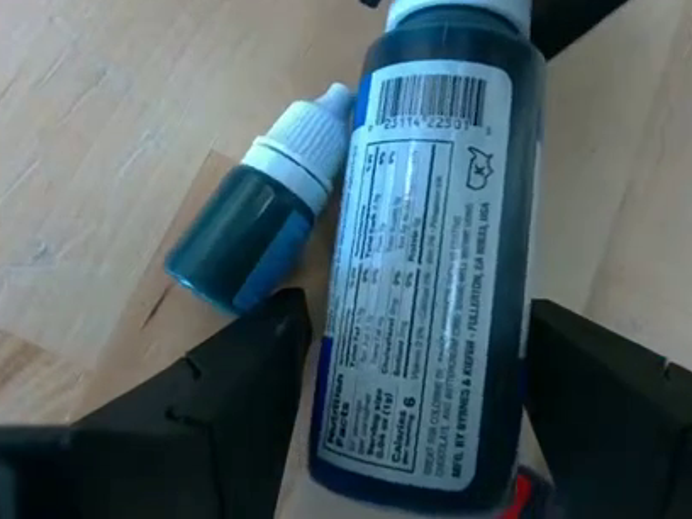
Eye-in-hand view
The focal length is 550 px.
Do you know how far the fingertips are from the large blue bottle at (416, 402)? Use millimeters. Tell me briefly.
Straight-line range from the fingertips to the large blue bottle at (416, 402): 34 millimeters.
